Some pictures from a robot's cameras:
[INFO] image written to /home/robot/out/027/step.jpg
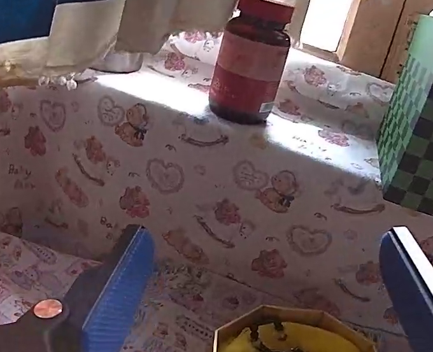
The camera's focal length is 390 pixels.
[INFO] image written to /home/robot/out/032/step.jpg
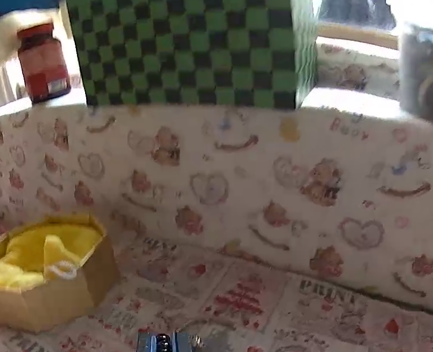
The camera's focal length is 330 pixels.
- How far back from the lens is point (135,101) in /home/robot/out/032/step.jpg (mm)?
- 252 mm.
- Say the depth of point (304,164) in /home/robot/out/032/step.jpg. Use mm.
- 241 mm.
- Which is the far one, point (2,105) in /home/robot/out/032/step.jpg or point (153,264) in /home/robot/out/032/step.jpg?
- Point (2,105) in /home/robot/out/032/step.jpg.
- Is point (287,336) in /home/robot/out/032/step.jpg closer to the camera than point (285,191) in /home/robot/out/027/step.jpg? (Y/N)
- Y.
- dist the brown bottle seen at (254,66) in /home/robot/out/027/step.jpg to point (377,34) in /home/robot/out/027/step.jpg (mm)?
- 179 mm.
